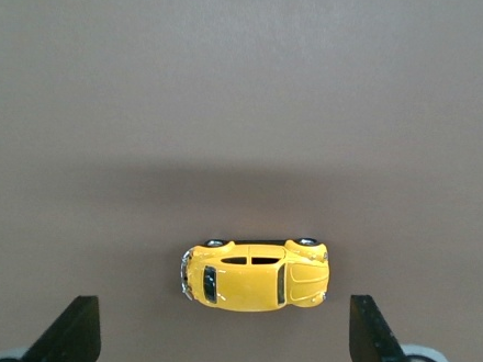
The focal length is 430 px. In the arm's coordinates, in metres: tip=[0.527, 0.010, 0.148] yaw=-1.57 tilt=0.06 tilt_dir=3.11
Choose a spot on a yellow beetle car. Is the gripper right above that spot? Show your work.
Yellow beetle car: at (269, 274)
Going straight down, the gripper lands at: (239, 194)
Offset right in the picture ≈ 0.021 m
Offset up in the picture ≈ -0.047 m
Picture right, in the arm's axes = (cos(yaw), sin(yaw)) = (cos(-1.57), sin(-1.57)) = (0.001, -1.000)
Picture up, in the arm's axes = (-sin(yaw), cos(yaw)) = (1.000, 0.001)
Move = offset right * picture right + offset up * picture up = 0.021 * (0.001, -1.000) + (-0.047) * (1.000, 0.001) = (-0.047, -0.021) m
Goal = tip + move = (0.527, 0.010) + (-0.047, -0.021) = (0.480, -0.011) m
Length of the move = sqrt((-0.047)^2 + (-0.021)^2) = 0.051 m
Lined up (within 0.02 m)? 0.051 >= 0.02, so no
